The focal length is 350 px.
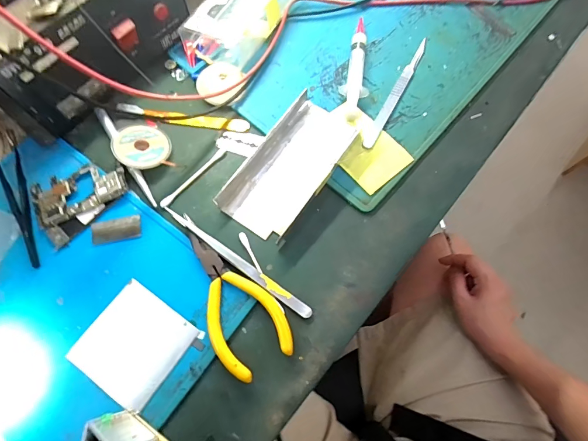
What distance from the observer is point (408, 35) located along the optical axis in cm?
34.1

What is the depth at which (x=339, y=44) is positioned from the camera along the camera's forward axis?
0.337m

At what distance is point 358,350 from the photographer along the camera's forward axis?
0.569m

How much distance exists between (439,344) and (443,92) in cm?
34.2

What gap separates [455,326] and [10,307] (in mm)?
490

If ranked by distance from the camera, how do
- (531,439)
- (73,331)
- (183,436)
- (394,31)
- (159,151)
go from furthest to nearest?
(531,439) → (394,31) → (159,151) → (73,331) → (183,436)

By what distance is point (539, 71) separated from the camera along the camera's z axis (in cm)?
32.9

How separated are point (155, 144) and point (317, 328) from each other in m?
0.201

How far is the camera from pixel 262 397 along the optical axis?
0.786 ft

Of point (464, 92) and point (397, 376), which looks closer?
point (464, 92)

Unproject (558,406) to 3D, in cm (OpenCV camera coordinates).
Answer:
(28.5, 20.0, 37.8)

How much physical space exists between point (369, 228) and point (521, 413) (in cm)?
35.4

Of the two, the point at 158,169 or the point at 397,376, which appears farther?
the point at 397,376

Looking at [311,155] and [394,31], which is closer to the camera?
[311,155]

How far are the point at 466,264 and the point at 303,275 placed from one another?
31.2cm

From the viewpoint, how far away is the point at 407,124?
307mm

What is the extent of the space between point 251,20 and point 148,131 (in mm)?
135

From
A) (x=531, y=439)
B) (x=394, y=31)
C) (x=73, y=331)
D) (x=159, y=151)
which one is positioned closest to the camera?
(x=73, y=331)

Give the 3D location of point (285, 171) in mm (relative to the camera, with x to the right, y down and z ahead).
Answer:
(-7, -41, 291)

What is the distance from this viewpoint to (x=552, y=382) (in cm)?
38.1

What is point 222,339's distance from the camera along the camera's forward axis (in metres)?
0.245

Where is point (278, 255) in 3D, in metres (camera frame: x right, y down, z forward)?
(-0.012, 0.028, 0.275)

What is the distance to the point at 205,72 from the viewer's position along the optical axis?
1.041ft
